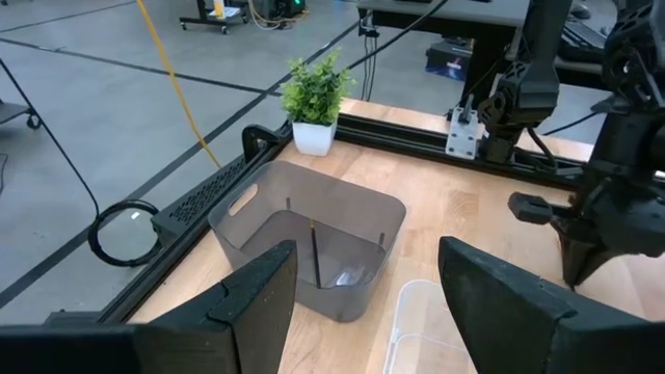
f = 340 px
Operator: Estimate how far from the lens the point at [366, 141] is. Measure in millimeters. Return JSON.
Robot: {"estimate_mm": 628}
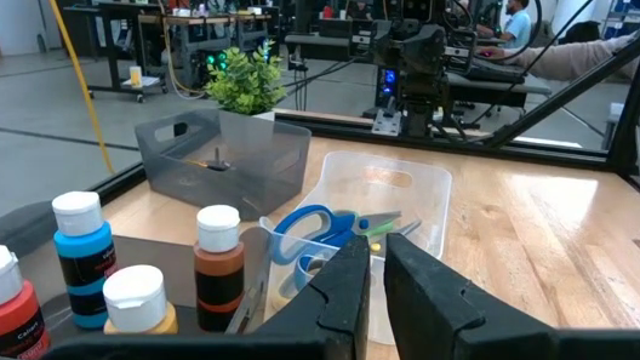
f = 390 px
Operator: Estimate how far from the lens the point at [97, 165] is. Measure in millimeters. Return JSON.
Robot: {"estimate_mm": 2711}
